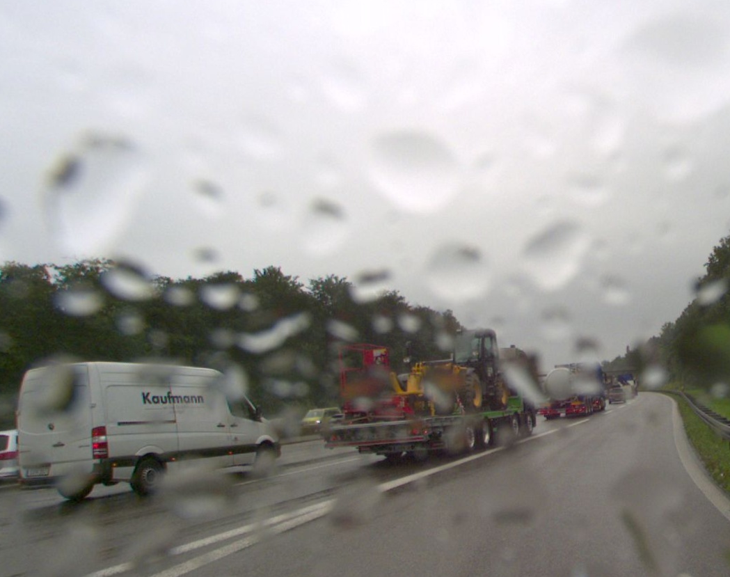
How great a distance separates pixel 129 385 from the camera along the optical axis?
14.8 m

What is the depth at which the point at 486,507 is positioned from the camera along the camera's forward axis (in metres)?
8.43

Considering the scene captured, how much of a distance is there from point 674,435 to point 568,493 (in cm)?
1281

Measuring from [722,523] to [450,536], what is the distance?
9.89ft

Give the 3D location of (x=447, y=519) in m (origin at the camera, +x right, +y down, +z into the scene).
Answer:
(0.99, 2.70, 7.86)

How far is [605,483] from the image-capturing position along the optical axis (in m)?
10.2

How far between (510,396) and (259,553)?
17401 millimetres

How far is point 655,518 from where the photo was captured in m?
6.99

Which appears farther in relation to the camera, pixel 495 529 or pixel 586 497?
pixel 586 497

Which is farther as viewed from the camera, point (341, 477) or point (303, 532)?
point (341, 477)

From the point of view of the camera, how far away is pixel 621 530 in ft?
21.2

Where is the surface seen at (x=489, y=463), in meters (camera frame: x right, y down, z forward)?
(2.66, 3.66, 14.00)

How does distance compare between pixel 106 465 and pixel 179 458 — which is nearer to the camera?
pixel 106 465

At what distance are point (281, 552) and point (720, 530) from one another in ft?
14.7

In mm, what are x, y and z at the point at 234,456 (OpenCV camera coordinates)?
(-2839, 3935, 16864)

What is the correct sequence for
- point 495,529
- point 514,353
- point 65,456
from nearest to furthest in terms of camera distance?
1. point 495,529
2. point 65,456
3. point 514,353

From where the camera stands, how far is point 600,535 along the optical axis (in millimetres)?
6377

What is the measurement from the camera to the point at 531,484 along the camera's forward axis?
10.3m

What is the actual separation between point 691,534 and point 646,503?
1979 mm

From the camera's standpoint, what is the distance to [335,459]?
1605 centimetres

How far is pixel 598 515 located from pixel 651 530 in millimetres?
1055

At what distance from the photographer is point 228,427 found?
16.8m

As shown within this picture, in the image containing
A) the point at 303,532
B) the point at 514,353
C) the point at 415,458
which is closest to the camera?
the point at 303,532
